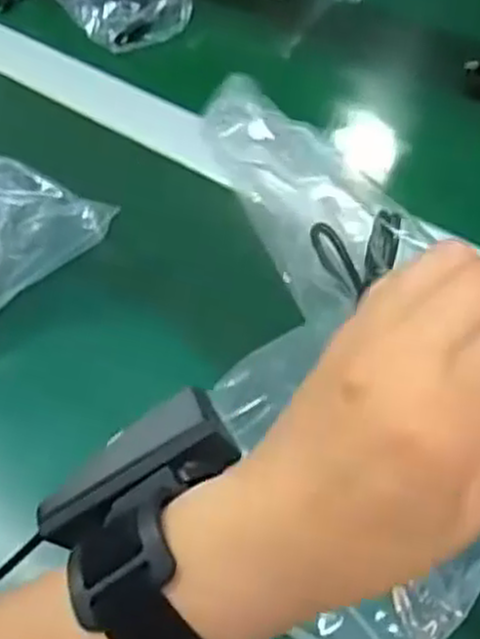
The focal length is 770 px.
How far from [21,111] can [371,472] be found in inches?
22.92

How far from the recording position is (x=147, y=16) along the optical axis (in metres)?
0.729

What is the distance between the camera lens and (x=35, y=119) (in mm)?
687

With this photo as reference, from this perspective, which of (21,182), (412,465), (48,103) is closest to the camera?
(412,465)

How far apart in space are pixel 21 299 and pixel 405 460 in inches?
13.94

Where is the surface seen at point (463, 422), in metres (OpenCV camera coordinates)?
(0.053, 0.025, 0.179)

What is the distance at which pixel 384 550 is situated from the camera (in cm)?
19.7

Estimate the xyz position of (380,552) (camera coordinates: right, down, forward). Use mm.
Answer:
(37, 61, 197)

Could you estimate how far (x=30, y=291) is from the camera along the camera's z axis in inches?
19.40

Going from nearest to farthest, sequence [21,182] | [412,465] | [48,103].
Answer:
1. [412,465]
2. [21,182]
3. [48,103]

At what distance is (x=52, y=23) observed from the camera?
0.827m

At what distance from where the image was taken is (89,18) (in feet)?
2.457

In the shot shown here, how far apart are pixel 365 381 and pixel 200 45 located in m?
0.703

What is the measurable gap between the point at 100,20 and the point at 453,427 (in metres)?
0.670

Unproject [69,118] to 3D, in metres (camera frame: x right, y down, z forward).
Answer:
(-0.146, -0.173, 0.690)

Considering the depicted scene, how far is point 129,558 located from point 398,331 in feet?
0.330

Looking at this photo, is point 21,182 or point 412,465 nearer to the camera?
point 412,465

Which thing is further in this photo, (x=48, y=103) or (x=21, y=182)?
(x=48, y=103)

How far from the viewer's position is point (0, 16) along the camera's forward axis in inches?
31.74

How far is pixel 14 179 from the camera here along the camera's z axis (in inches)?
22.87

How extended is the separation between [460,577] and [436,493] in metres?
0.161

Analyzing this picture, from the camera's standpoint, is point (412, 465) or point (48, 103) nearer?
point (412, 465)

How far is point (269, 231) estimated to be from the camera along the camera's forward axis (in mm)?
298
